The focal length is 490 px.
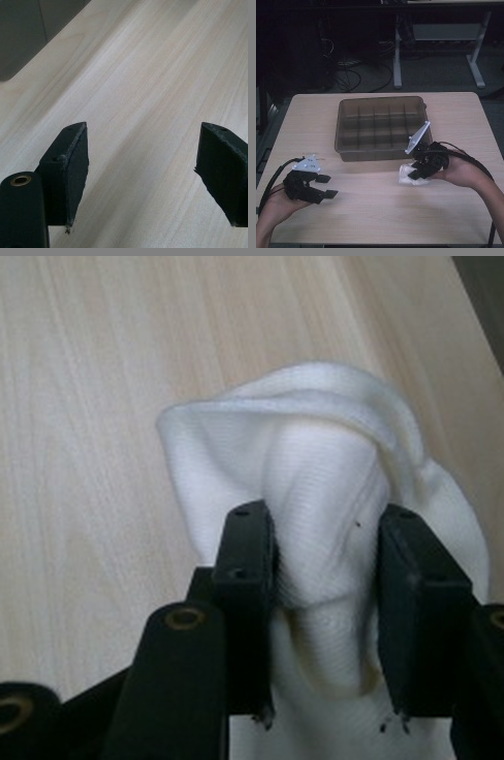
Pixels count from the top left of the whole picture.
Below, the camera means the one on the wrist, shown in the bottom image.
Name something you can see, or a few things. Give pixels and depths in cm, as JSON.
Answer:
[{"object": "white knitted cloth", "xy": [325, 513], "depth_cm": 9.2}]

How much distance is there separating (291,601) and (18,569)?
0.517ft

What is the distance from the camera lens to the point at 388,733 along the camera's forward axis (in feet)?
0.302

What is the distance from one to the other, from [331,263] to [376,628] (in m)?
0.175

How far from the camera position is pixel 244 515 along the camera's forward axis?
96mm

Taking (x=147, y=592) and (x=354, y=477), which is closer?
(x=354, y=477)

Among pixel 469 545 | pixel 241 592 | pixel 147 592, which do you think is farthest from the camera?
pixel 147 592

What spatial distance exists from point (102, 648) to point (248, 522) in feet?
0.447

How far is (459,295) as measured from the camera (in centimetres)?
20.3

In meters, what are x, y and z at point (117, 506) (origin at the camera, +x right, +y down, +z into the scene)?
(-0.056, -0.001, 0.208)

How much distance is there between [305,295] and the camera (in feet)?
0.690

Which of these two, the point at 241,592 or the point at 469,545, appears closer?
the point at 241,592

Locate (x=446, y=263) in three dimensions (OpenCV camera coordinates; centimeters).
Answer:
(8.4, -10.5, 20.5)

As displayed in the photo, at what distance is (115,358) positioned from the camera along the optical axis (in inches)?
8.51

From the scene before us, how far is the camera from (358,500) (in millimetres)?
94

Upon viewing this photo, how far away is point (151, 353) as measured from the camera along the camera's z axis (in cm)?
21.5

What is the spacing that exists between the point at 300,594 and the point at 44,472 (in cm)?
16.0

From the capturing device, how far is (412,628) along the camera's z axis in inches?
2.88
